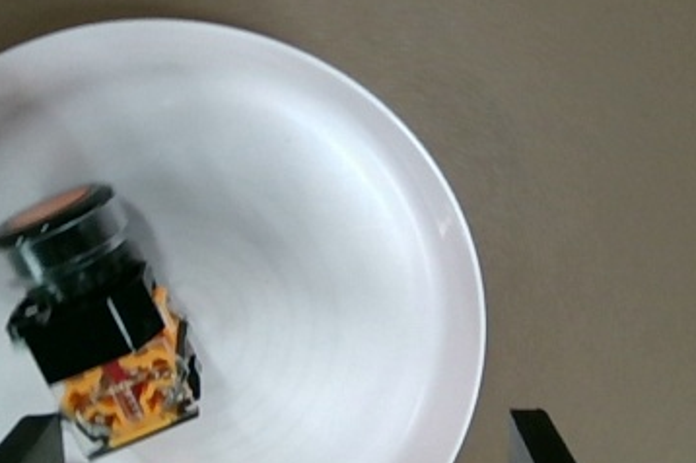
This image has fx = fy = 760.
<question>Robot self-check: advance 0.06m in gripper direction; still short of the orange switch at <90, 304>?
1: No
2: Yes</question>
<answer>1</answer>
<question>How far must I translate sideways so my jaws align with the orange switch at <90, 304>?
1: right by 0.051m
2: left by 0.051m</question>
<answer>2</answer>
<question>How much more must the gripper move forward for its fingers to be level with the pale pink plate at <294, 248>?
1: 0.066m
2: 0.032m</question>
<answer>1</answer>
